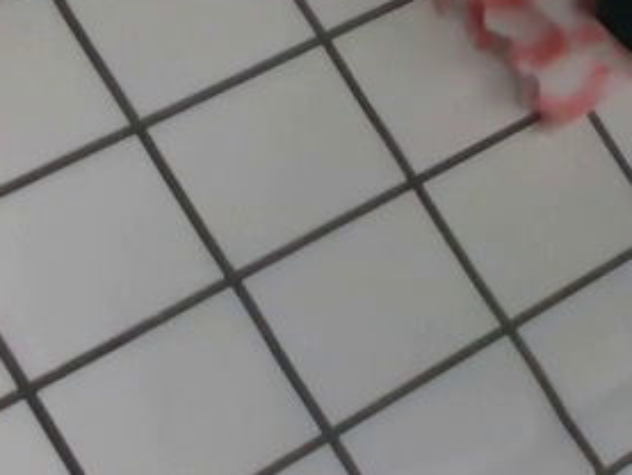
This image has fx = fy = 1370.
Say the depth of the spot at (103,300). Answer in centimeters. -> It's about 30.0 cm away.
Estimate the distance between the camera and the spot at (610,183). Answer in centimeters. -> Around 32.7 cm.
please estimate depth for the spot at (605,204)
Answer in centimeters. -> The depth is 32.4 cm.
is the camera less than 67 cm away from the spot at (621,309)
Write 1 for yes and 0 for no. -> 1
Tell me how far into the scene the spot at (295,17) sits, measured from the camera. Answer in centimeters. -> I'd estimate 32.9 cm.
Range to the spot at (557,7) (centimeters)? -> Approximately 32.9 cm.
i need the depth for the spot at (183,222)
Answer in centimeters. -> 30.8 cm from the camera.
